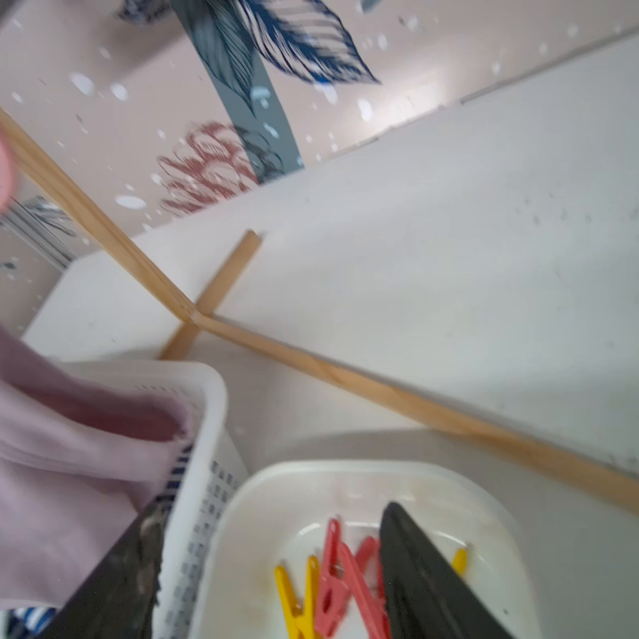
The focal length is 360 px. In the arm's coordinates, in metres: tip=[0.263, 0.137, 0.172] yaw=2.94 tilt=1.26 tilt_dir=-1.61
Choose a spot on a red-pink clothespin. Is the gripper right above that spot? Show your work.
Red-pink clothespin: at (332, 595)
Going straight down, the gripper lands at: (404, 606)
Offset right in the picture ≈ -0.036 m
Offset up in the picture ≈ 0.005 m
Picture right, in the arm's axes = (cos(yaw), sin(yaw)) = (cos(2.94), sin(2.94)) = (-0.980, 0.200)
Picture up, in the arm's axes = (-sin(yaw), cos(yaw)) = (-0.200, -0.980)
Move = offset right × picture right + offset up × picture up = -0.036 × (-0.980, 0.200) + 0.005 × (-0.200, -0.980) = (0.034, -0.012) m
Goal = tip + move = (0.263, 0.137) + (0.034, -0.012) = (0.297, 0.125) m
Distance to move = √(0.034² + (-0.012)²) = 0.036 m
Lined up (within 0.02 m)? 0.036 ≥ 0.02, so no
